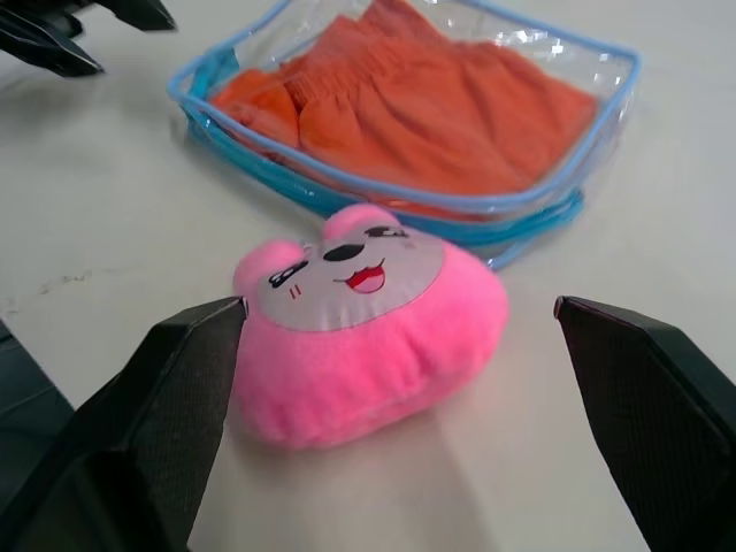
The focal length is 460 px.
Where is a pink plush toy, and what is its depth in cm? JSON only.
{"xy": [372, 321], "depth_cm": 13.7}
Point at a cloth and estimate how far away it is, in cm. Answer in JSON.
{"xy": [392, 102], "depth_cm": 27.8}
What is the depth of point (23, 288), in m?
0.237
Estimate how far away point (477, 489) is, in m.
0.153
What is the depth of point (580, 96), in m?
0.287
